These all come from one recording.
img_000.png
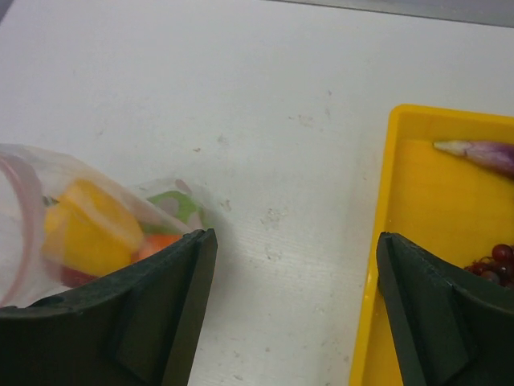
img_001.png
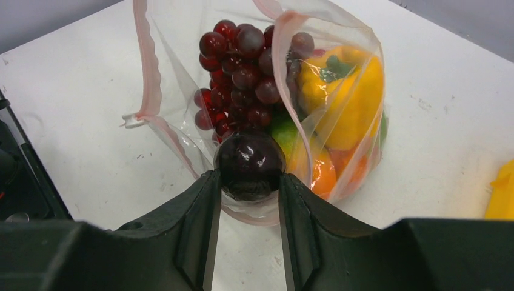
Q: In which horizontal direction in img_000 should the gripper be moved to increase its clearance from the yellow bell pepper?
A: Right
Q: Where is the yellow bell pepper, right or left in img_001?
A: Right
